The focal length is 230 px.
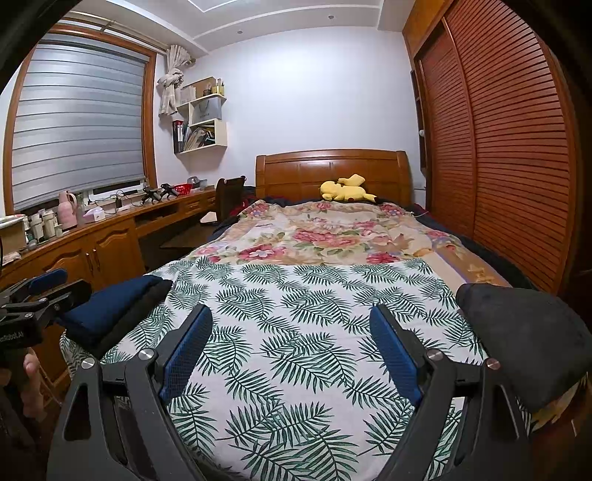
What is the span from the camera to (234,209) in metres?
1.633

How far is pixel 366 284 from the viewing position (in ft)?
2.079

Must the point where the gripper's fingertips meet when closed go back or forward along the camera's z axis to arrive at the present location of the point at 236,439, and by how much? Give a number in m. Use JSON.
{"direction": "forward", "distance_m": 0.093}

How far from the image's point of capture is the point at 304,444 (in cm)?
21.3

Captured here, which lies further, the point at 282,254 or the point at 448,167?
the point at 448,167

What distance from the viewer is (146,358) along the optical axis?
0.067 metres

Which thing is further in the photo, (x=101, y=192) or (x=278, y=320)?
(x=101, y=192)

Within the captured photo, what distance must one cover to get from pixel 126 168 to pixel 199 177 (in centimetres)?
85.0

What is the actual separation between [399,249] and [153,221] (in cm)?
140.9

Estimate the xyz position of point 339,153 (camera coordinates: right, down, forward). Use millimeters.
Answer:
(422, -813, 1807)

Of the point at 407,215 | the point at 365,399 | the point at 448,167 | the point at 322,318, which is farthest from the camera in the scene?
the point at 407,215

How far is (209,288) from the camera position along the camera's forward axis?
663 millimetres

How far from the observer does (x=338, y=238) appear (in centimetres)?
108.2

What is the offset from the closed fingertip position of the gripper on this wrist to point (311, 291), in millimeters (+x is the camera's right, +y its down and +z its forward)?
(57, 82, 492)

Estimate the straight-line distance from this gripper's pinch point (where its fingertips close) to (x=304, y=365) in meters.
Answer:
0.288

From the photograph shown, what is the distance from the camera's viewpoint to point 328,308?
53.7cm

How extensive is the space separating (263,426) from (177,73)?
2420mm

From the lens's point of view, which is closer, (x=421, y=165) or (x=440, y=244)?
(x=440, y=244)

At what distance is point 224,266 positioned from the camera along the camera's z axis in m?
0.819

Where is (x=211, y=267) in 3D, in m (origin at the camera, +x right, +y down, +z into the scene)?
(-0.294, 0.070, 0.815)

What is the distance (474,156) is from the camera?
0.777m

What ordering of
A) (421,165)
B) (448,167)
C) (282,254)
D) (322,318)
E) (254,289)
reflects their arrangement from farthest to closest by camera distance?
(421,165), (448,167), (282,254), (254,289), (322,318)

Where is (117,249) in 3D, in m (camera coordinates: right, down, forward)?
(-0.945, 0.003, 0.991)

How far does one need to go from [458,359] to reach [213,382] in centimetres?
43.7

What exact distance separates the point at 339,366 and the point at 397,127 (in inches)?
79.64

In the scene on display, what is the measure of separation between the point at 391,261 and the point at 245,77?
7.045ft

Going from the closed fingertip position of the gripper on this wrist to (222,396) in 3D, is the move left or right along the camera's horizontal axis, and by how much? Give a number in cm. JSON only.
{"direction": "left", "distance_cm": 10.8}
